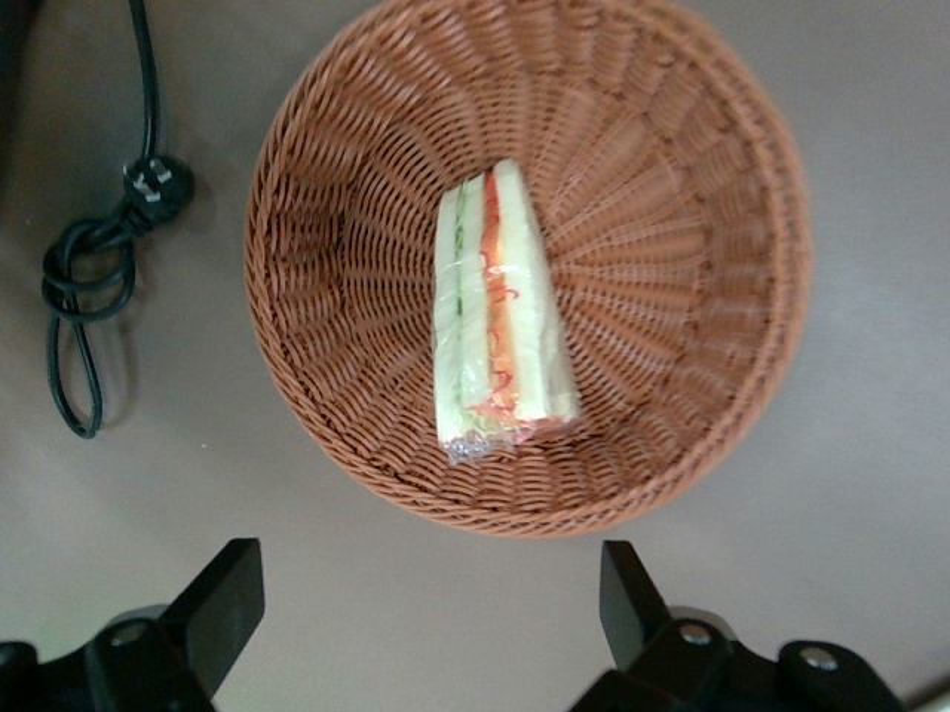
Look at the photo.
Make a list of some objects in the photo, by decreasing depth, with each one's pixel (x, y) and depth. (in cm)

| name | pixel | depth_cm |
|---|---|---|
| black power cord | [156, 187] | 35.1 |
| brown wicker basket | [667, 186] | 31.2 |
| wrapped sandwich | [503, 374] | 24.8 |

